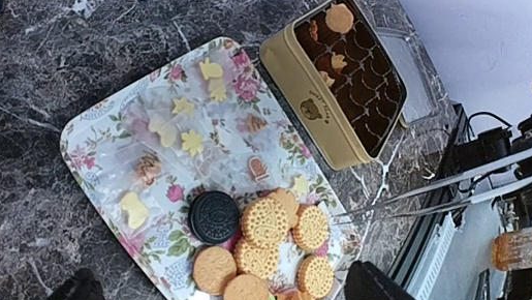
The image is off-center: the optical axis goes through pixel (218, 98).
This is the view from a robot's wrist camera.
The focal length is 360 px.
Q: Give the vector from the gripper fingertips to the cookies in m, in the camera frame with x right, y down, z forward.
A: (0.038, 0.058, 0.202)
